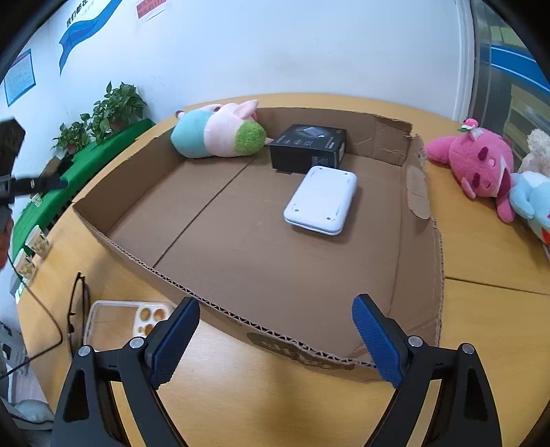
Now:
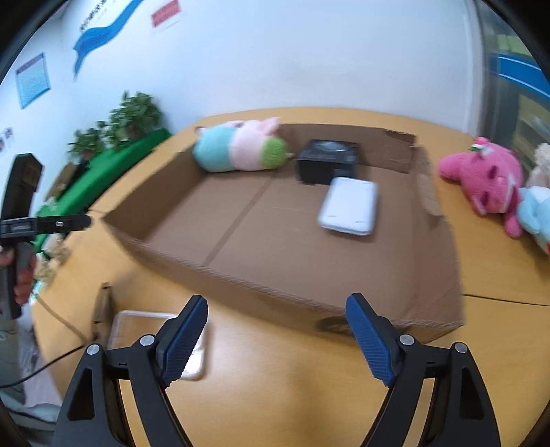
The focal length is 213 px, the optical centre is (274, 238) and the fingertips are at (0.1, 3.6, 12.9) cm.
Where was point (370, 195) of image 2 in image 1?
[348, 188]
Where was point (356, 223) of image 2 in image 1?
[327, 220]
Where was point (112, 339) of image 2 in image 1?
[88, 331]
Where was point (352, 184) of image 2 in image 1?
[328, 174]
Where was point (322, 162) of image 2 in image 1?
[298, 148]
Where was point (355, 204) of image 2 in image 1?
[329, 198]
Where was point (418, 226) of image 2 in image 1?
[403, 227]
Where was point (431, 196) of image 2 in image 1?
[421, 194]
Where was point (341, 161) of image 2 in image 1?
[321, 148]
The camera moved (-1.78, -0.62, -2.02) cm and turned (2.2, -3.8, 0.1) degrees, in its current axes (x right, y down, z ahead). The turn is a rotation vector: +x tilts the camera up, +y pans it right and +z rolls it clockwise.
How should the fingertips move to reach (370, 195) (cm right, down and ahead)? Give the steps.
Same point in image 1: (348, 188)
Lens distortion: small
Corrected for the turn = (348, 188) rotated by (-2.2, 3.8, -0.1) degrees = (363, 195)
Shift in x = 363 − 370 = -7 px, too small to triangulate
Depth ≈ 28.0 cm
Right of the camera ≈ 13.8 cm
Down from the camera ≈ -6.2 cm
From the fingertips = (right, down, depth) − fingertips = (13.8, -6.2, 28.0) − (0.1, 3.6, 12.9) = (13.7, -9.8, 15.1) cm
Would the fingertips close on that exact spot? no
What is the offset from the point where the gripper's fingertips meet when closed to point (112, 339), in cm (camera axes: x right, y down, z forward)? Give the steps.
Same point in image 1: (88, 331)
Lens distortion: too large to triangulate
Depth ≈ 20.3 cm
Right of the camera ≈ -22.4 cm
Down from the camera ≈ 14.1 cm
From the fingertips = (right, down, depth) − fingertips = (-22.4, 14.1, 20.3) − (0.1, 3.6, 12.9) = (-22.5, 10.5, 7.4) cm
Would the fingertips close on that exact spot? no
